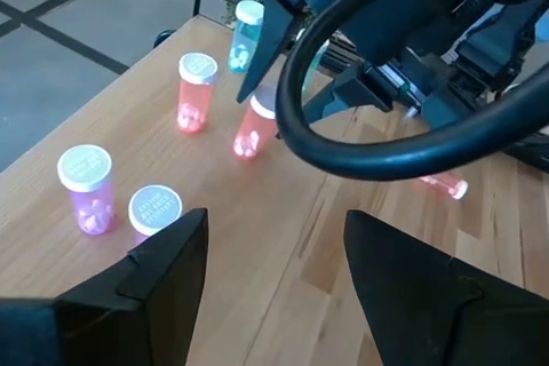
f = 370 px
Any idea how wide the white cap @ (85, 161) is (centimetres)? I'd say 2.6 cm.
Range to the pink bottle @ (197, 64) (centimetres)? Estimated at 26.1 cm.
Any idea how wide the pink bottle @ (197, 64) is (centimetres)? 2.2 cm or so.
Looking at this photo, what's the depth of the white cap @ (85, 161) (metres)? That's 0.193 m.
